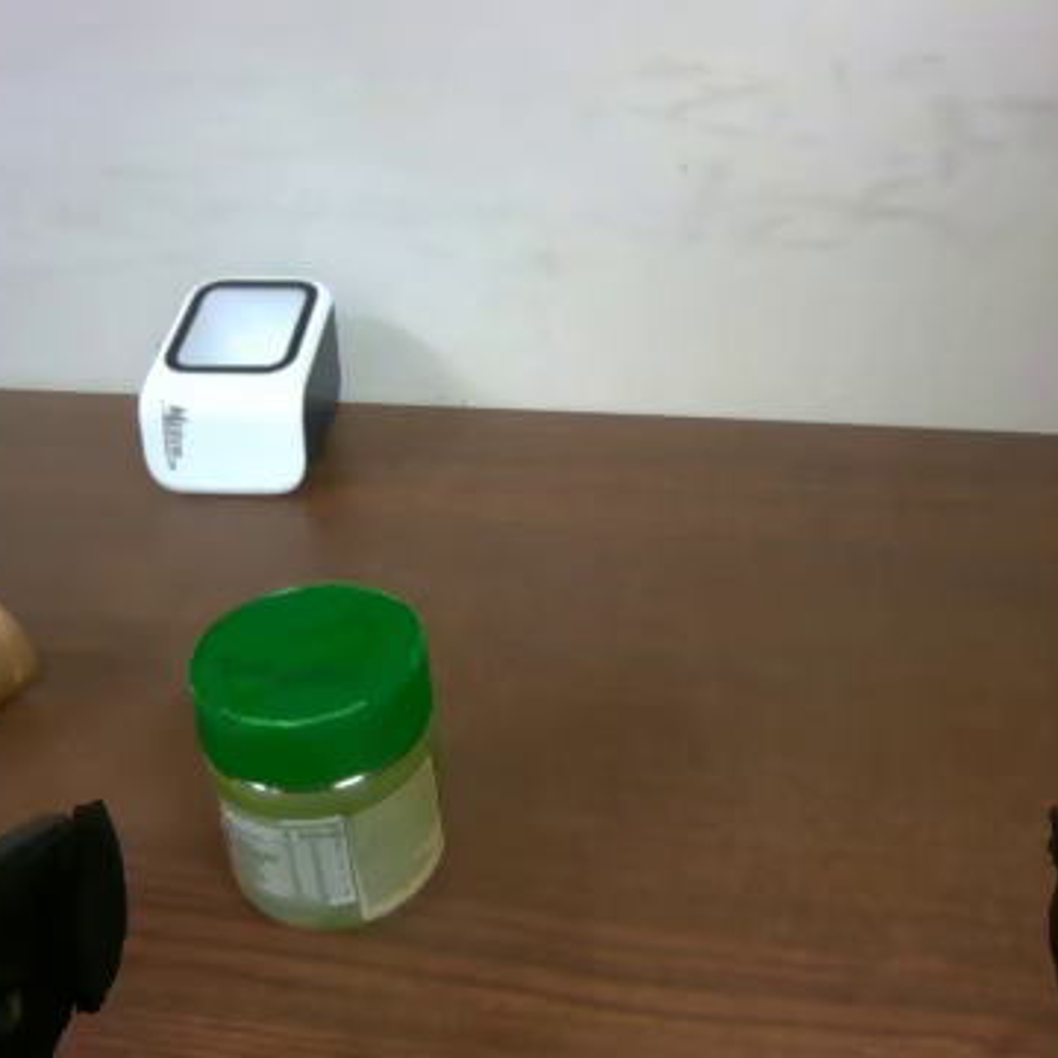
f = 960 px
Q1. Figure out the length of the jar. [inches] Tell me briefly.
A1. Roughly 4.0 inches at its longest.

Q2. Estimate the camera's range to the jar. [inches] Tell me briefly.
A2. Roughly 10.0 inches.

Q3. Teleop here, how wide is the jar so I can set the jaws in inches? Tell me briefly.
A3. Somewhere near 2.3 inches.

